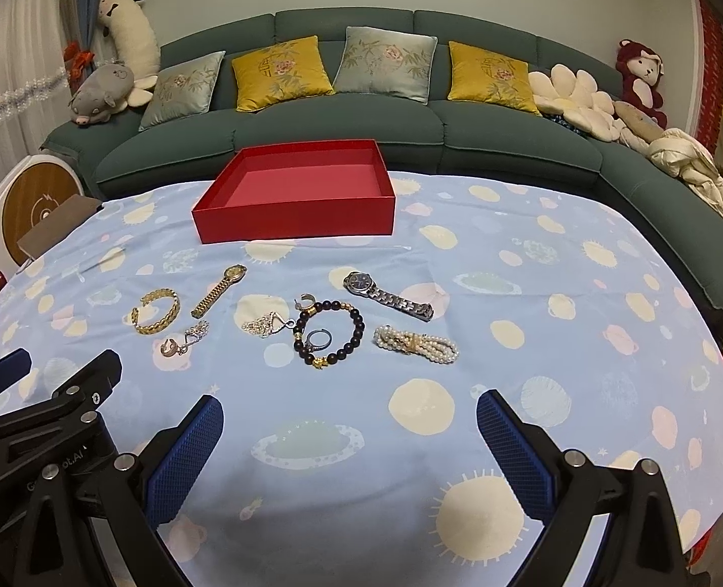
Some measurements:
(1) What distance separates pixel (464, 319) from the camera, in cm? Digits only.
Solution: 27
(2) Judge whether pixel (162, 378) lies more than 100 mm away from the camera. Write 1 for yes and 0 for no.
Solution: 1
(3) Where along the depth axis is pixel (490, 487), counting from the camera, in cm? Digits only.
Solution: 16
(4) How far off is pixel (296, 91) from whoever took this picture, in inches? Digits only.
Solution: 43
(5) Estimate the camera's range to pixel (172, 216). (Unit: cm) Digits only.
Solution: 43
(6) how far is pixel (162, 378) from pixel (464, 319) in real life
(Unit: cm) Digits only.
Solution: 27
